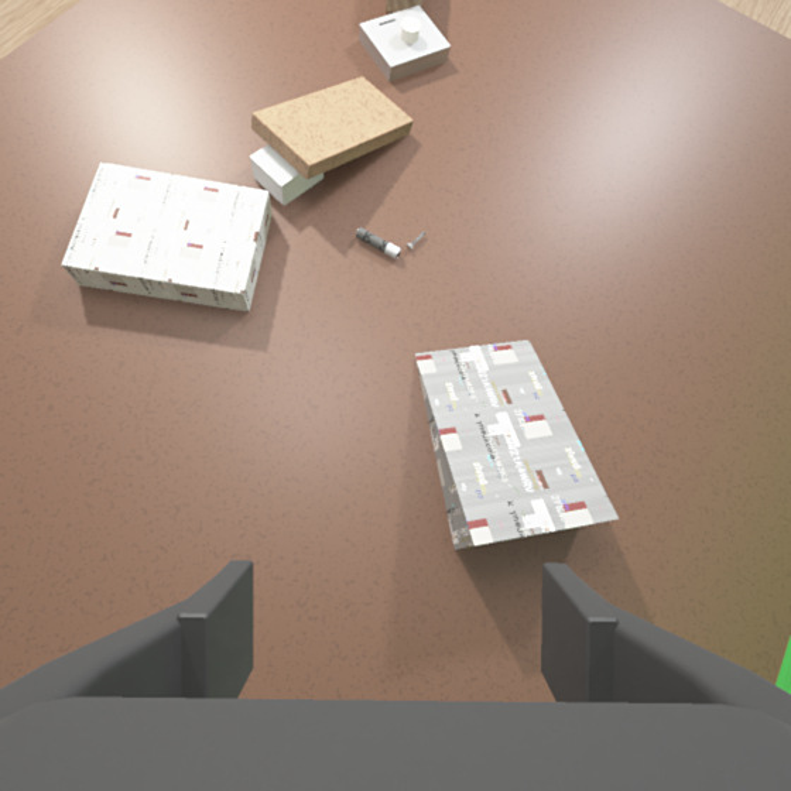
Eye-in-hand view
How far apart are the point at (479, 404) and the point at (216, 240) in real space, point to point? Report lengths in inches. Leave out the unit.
10.5
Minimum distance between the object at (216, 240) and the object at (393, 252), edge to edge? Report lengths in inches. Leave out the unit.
3.3
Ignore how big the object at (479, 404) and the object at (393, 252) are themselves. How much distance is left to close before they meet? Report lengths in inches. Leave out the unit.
3.9
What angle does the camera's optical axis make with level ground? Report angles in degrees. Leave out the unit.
70
